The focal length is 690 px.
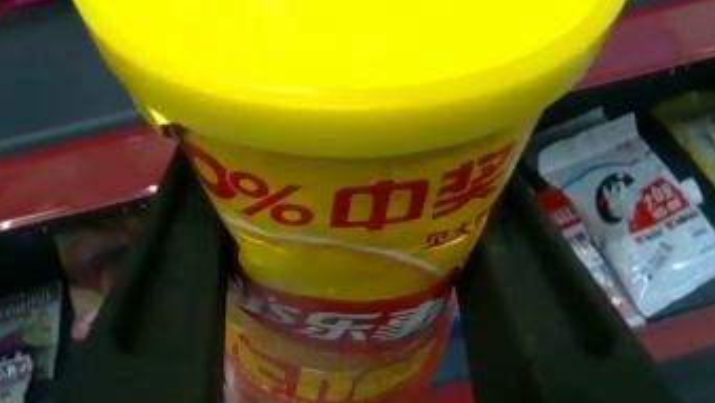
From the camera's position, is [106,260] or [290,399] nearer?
[290,399]

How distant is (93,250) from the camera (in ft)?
2.67

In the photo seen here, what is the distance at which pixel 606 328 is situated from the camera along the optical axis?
0.09m

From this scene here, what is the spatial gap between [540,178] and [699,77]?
1.029 ft

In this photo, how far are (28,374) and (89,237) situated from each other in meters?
0.19

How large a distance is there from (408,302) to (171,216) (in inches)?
1.43

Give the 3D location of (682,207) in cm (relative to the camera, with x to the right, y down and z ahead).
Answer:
(36.1, 0.6, 81.2)

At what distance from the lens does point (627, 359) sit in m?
0.09

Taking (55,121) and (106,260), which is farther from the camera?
(106,260)

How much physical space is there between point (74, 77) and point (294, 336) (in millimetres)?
348

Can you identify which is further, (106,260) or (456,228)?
(106,260)

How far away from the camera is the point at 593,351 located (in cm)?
8.7

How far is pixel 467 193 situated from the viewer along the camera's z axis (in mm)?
81

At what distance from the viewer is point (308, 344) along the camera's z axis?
0.362ft

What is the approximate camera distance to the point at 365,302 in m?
0.10

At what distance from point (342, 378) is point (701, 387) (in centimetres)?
117.4

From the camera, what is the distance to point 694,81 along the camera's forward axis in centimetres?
96.7

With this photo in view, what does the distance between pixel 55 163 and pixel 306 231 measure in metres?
0.32

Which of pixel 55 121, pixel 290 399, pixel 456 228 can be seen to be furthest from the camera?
pixel 55 121

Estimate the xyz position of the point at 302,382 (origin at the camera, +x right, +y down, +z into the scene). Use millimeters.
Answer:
(-10, 32, 121)

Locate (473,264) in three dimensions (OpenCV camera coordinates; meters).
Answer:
(0.017, 0.009, 0.105)

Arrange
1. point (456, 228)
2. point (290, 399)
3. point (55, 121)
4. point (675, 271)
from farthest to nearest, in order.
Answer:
1. point (675, 271)
2. point (55, 121)
3. point (290, 399)
4. point (456, 228)

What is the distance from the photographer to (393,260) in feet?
0.29
